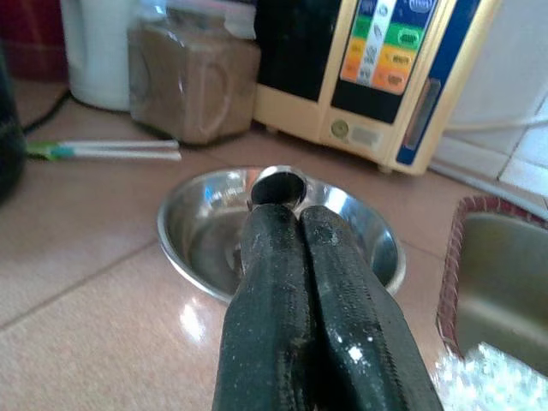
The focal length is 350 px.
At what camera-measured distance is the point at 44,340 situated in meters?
0.166

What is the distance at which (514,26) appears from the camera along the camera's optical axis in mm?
421

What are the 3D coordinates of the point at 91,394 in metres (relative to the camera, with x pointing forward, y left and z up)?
(0.150, 0.082, -0.083)

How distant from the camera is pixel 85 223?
9.63 inches

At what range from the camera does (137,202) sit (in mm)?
277

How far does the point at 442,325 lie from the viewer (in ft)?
0.745

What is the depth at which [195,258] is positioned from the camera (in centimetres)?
22.1

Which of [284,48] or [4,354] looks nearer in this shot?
[4,354]

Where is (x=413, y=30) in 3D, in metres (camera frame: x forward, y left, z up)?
(0.326, -0.131, 0.167)

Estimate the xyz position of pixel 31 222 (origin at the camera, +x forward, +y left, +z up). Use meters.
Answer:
(0.235, 0.169, -0.012)

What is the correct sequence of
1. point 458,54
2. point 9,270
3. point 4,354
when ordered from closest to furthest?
1. point 4,354
2. point 9,270
3. point 458,54

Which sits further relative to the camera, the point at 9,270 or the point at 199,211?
the point at 199,211

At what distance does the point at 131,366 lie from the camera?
16.3cm

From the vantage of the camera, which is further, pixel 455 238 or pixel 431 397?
pixel 455 238

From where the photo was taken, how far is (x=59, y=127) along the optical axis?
36.4 centimetres

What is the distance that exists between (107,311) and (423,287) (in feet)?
0.709

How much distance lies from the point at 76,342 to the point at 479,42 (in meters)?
0.393

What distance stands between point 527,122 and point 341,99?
0.876 ft

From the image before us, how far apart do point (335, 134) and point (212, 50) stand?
0.162m

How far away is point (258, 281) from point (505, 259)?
1.536 feet

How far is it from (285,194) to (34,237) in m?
0.203

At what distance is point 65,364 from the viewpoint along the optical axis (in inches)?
6.25

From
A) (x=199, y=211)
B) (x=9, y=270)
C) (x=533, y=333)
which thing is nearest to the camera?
(x=9, y=270)
